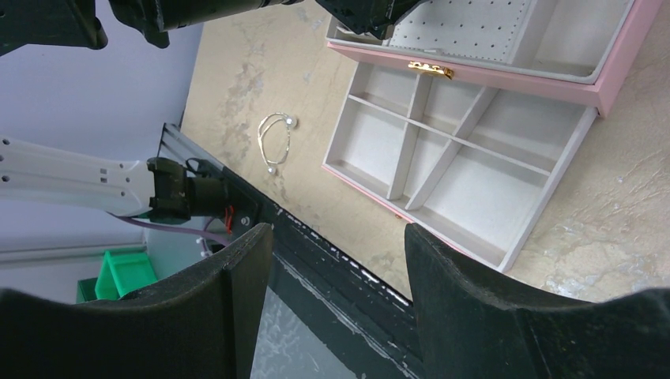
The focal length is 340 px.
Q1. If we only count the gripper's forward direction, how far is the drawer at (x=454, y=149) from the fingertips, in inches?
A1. 5.6

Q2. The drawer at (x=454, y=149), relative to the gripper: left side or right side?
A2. right

